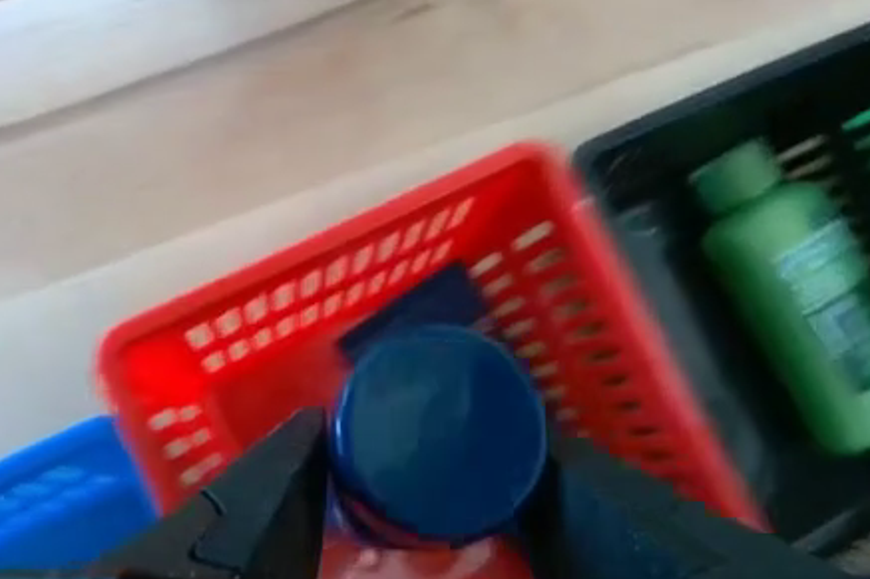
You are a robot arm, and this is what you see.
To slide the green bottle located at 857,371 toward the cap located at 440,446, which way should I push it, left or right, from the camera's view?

left

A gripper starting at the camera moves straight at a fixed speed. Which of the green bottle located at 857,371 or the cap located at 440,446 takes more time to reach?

the green bottle

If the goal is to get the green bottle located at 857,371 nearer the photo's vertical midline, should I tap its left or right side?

right

